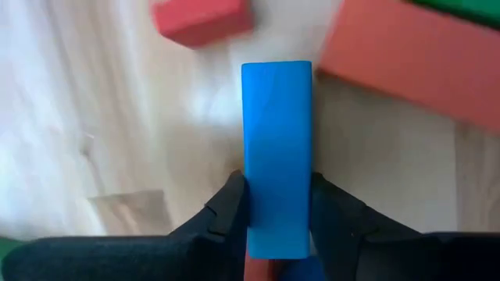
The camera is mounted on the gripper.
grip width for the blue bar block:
2.4 centimeters
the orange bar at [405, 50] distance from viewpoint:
8.5 centimeters
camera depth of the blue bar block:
8.7 centimeters
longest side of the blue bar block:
7.2 centimeters
